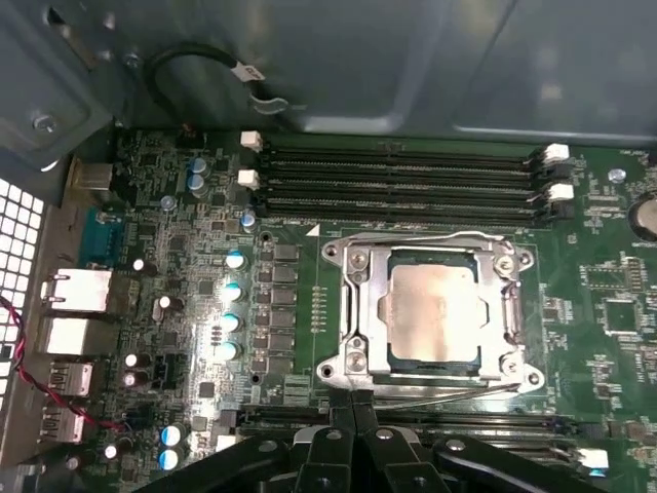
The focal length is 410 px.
[INFO] the green motherboard located at (x=616, y=258) depth estimate: 19.8 cm
[INFO] dist the spot at (x=538, y=126) to the green motherboard located at (x=616, y=258): 7.5 cm
[INFO] which nearer the spot at (x=572, y=68) vs the spot at (x=270, y=98): the spot at (x=572, y=68)
[INFO] camera depth of the spot at (x=543, y=265): 19.7 cm
[INFO] camera distance difference the spot at (x=538, y=126) vs the spot at (x=16, y=351): 5.2 cm
[INFO] the spot at (x=555, y=385) range from camera: 18.4 cm
